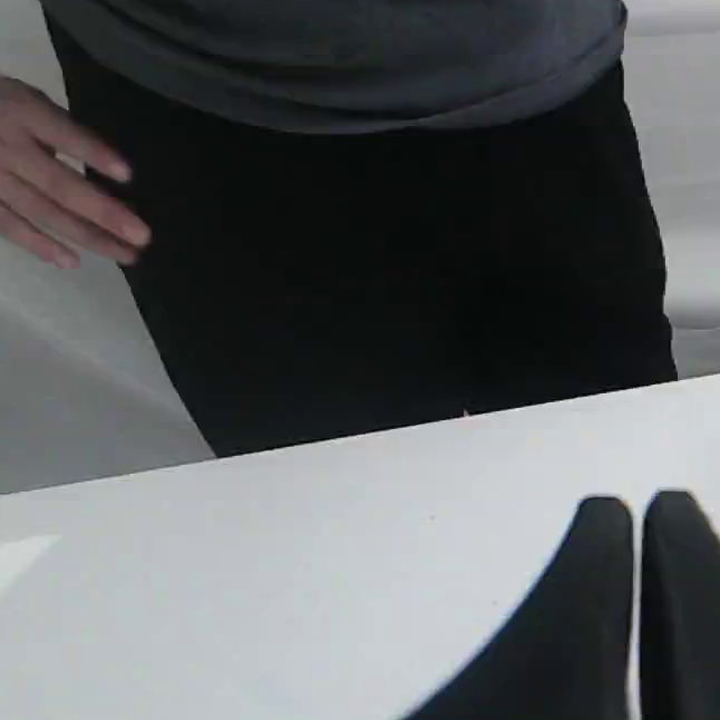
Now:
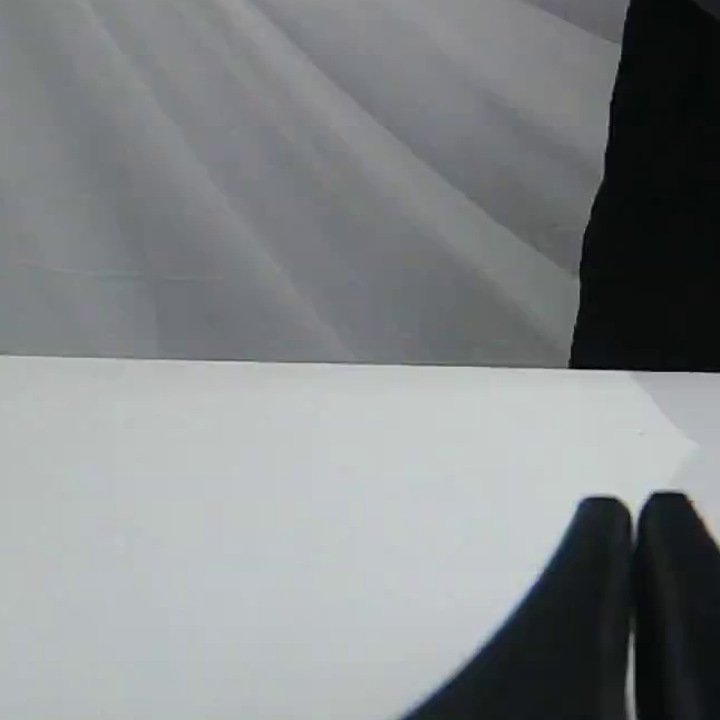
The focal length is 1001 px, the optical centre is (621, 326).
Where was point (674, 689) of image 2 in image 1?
on the gripper
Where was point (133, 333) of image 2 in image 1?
out of view
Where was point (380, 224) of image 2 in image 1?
hidden
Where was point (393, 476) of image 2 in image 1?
[168, 641]
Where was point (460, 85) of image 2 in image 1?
hidden
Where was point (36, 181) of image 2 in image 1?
out of view
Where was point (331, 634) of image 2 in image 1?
out of view
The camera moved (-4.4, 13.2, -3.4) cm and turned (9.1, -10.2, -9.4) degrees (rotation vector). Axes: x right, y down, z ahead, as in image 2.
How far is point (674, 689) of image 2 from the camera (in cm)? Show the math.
In image 1: it moves with the camera, so can't triangulate
Depth by eye ≈ 7.9 cm
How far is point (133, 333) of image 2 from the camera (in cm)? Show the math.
In image 1: out of view, so can't triangulate
Depth by eye ≈ 123.9 cm
